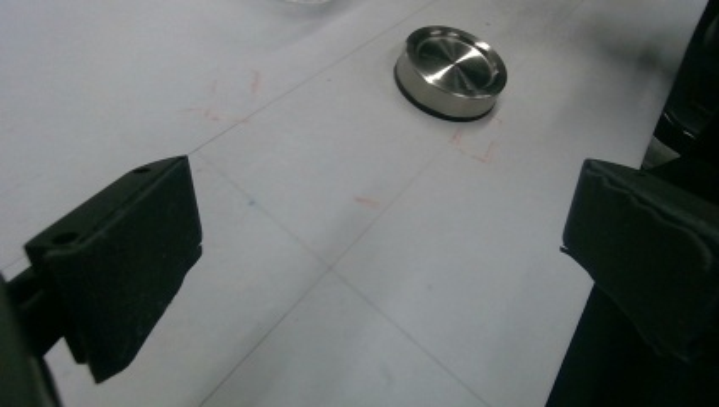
[request] Is the round brushed-steel lid's width under 4.8 centimetres? Yes or no?
[reply] No
